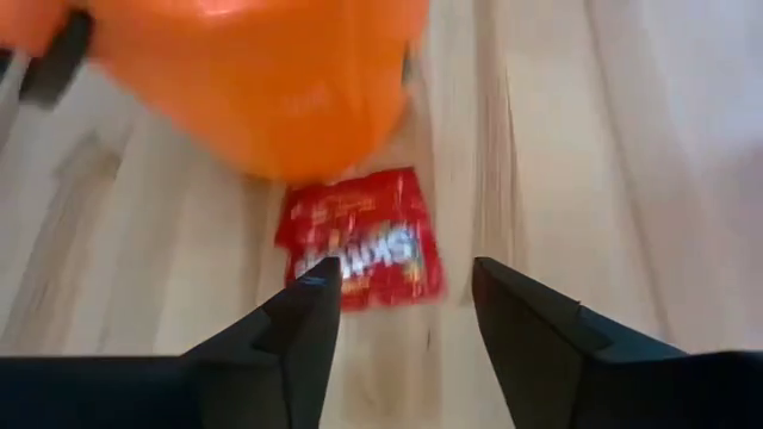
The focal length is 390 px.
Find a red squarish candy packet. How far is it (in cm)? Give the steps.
Location: (355, 221)
Edge pixels: (290, 259), (432, 230)
Apparent size = √((432 − 290)² + (259 − 230)²) = 145 px
Actual size ≈ 6.8 cm
Distance = focal length × actual size / apparent size = 390 × 6.8 / 145 = 18.3 cm
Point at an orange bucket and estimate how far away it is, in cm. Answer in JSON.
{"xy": [271, 73], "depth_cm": 10.2}
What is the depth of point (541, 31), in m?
0.22
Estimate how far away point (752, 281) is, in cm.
17.0
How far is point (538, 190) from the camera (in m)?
0.19
